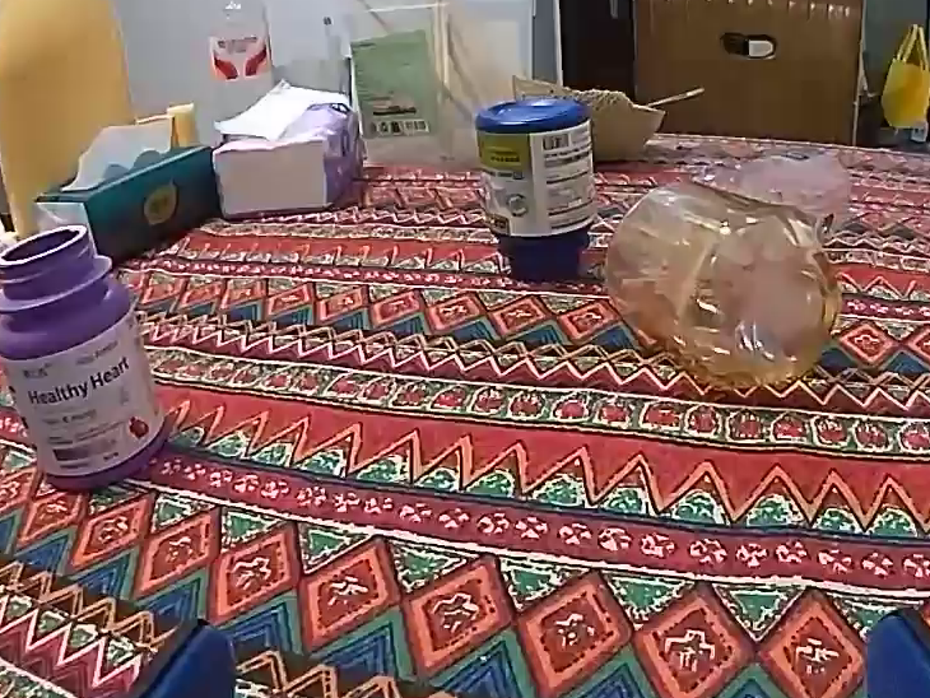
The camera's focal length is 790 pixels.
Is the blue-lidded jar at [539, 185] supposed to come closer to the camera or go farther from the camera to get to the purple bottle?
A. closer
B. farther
A
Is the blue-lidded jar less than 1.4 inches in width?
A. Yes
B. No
B
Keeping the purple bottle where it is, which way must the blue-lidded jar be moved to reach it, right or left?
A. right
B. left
B
